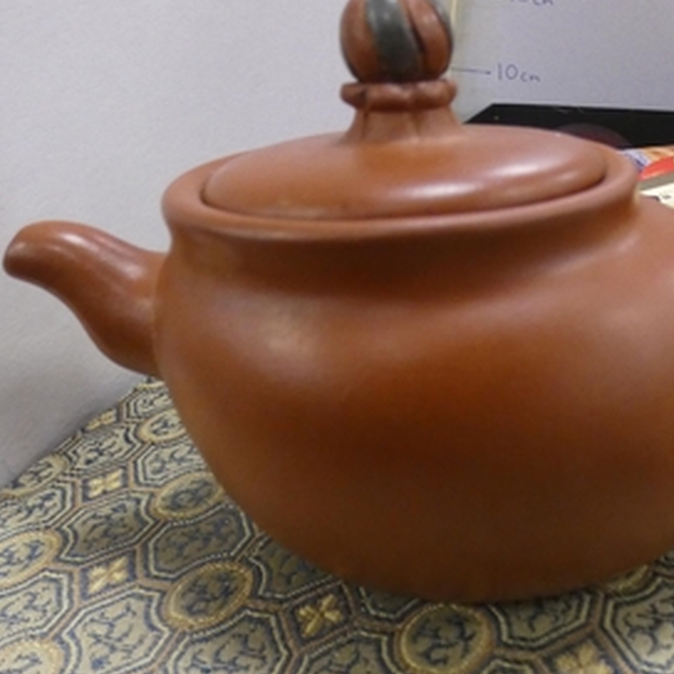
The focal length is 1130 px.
Length of the teapot spout, in millimetres?
43 mm.
The teapot spout and the terracotta teapot: which one is nearer to the camera?
The terracotta teapot.
